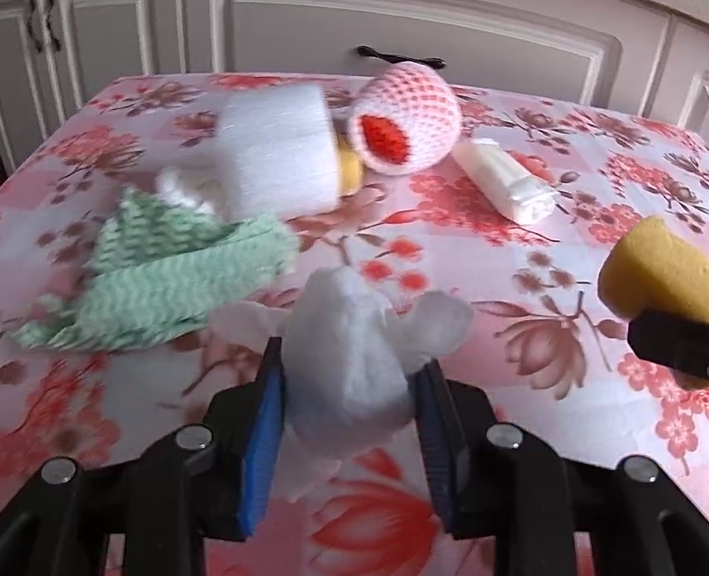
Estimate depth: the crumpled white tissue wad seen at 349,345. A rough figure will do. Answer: 0.10 m.
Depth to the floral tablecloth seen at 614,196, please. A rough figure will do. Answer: 0.34 m.
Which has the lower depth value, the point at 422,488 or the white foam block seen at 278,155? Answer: The point at 422,488.
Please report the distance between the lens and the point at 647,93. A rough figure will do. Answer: 0.51 m.
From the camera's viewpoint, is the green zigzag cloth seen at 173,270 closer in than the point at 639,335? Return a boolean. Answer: False
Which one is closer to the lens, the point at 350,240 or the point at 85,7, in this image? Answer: The point at 350,240.
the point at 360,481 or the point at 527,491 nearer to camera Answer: The point at 527,491.
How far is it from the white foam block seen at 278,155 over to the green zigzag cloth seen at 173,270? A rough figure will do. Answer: 0.08 m.
